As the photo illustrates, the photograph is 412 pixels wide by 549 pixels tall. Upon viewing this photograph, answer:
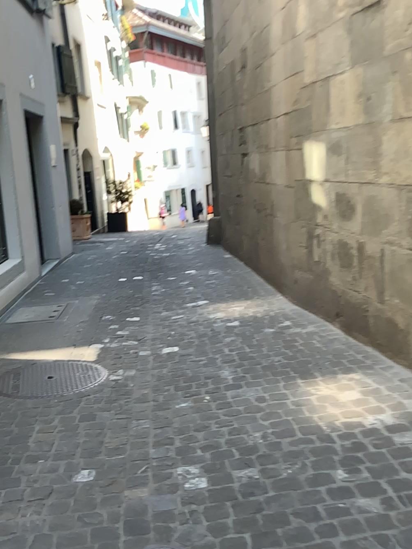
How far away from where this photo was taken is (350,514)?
2.37 meters

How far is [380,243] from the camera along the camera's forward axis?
3.88 metres

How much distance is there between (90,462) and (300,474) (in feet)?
3.05

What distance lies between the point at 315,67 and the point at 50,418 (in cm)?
299

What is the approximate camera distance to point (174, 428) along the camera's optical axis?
325 centimetres

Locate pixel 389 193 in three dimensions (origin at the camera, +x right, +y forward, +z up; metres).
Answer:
(1.02, 3.69, 0.45)

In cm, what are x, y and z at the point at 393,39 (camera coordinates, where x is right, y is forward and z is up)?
(100, 350, 126)

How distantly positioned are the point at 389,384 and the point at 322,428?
2.07 ft

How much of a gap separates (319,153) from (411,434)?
7.79 feet

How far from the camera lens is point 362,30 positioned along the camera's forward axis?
3827 millimetres

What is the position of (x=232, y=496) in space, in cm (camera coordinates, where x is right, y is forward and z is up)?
(10, 256, -84)

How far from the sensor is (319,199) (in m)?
4.81

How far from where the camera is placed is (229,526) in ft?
7.77

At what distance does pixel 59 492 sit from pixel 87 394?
114cm

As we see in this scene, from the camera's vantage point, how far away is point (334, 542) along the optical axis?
2.23 metres

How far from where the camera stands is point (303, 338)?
14.9ft

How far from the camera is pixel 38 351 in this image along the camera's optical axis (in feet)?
15.5
